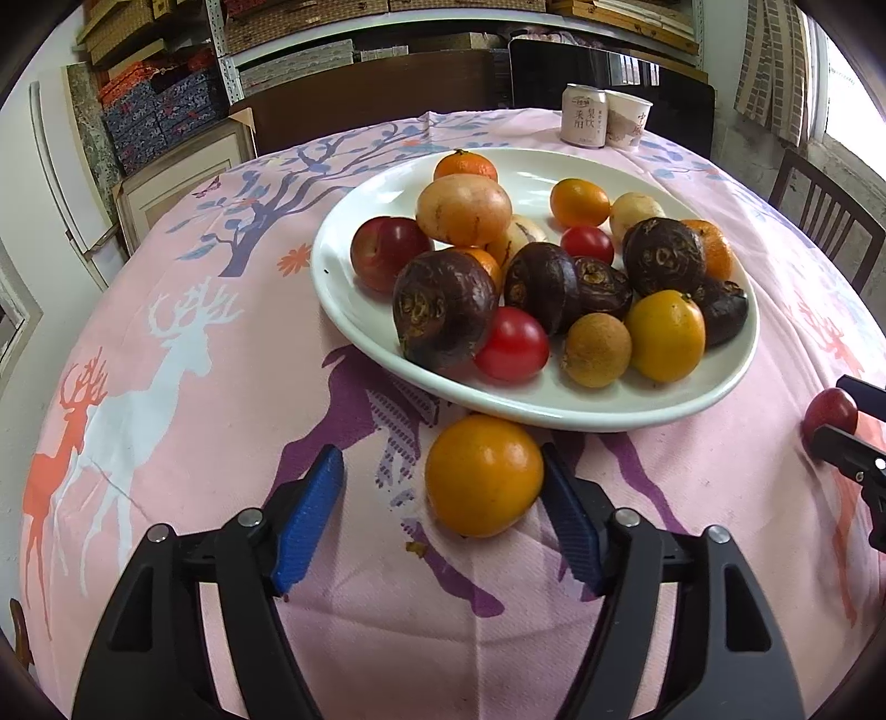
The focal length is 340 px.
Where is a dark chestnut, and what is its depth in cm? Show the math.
Location: (444, 293)
Opposite edges: (430, 251), (459, 362)
Apparent size = √((459 − 430)² + (362 − 251)²) = 115 px
Real size ≈ 3.7 cm
Distance = focal length × real size ÷ apparent size = 340 × 3.7 ÷ 115 = 10.9 cm
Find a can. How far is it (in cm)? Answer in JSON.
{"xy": [582, 123], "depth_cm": 33.7}
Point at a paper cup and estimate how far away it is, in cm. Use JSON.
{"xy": [629, 111], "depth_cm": 30.8}
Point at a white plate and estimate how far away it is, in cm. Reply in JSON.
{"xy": [392, 196], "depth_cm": 21.8}
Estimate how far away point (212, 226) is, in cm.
29.7
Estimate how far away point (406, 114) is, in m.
0.896
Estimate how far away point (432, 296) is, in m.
0.105
